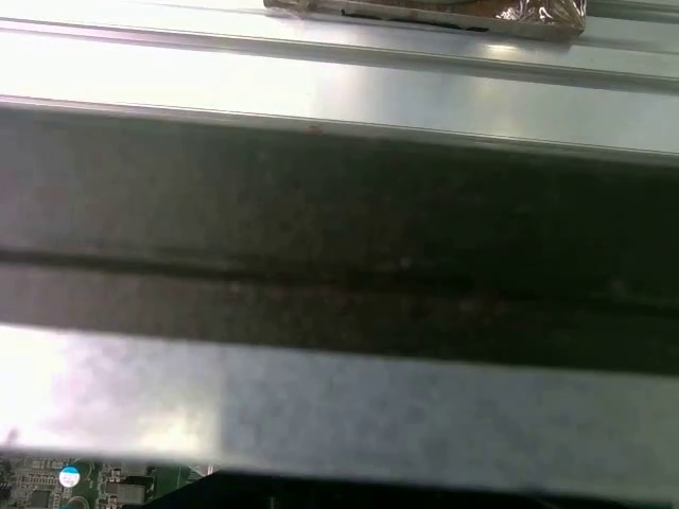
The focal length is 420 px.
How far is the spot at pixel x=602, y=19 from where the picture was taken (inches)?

8.4 inches.

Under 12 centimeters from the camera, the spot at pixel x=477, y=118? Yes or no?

No.

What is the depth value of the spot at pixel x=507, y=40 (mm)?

About 212 millimeters from the camera.

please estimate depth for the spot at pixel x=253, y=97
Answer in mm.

Looks like 208 millimeters.

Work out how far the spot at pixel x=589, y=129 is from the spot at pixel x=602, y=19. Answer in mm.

I'd say 60 millimeters.

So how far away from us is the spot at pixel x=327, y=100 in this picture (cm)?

Somewhere near 20.9 centimeters.

